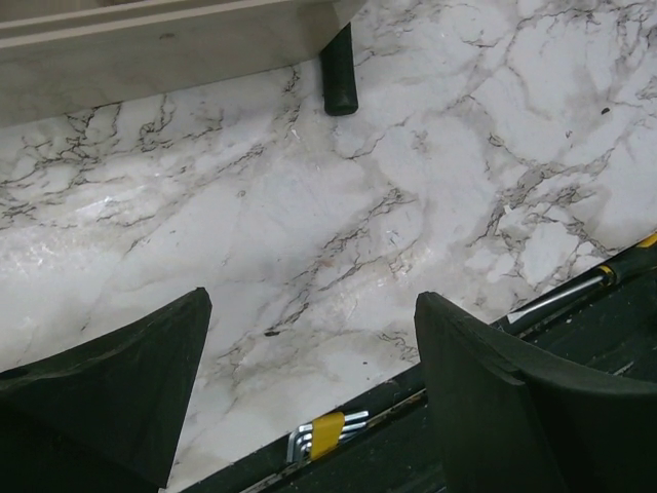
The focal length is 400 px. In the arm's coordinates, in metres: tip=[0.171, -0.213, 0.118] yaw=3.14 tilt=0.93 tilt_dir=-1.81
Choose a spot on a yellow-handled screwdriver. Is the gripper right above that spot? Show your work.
Yellow-handled screwdriver: pixel (638, 259)
Going straight down, the gripper lands at: (271, 284)
Gap right in the picture ≈ 0.302 m
Gap up in the picture ≈ 0.014 m
Picture right, in the arm's axes = (cos(yaw), sin(yaw)) = (cos(3.14), sin(3.14)) = (-1.000, 0.002)
Picture up, in the arm's axes = (-sin(yaw), cos(yaw)) = (-0.002, -1.000)
Move = gap right × picture right + gap up × picture up = 0.302 × (-1.000, 0.002) + 0.014 × (-0.002, -1.000) = (-0.302, -0.013) m
Goal = tip + move = (0.171, -0.213) + (-0.302, -0.013) = (-0.131, -0.226) m
Distance to move = √((-0.302)² + (-0.013)²) = 0.302 m
Lined up (within 0.02 m)? 0.302 ≥ 0.02, so no
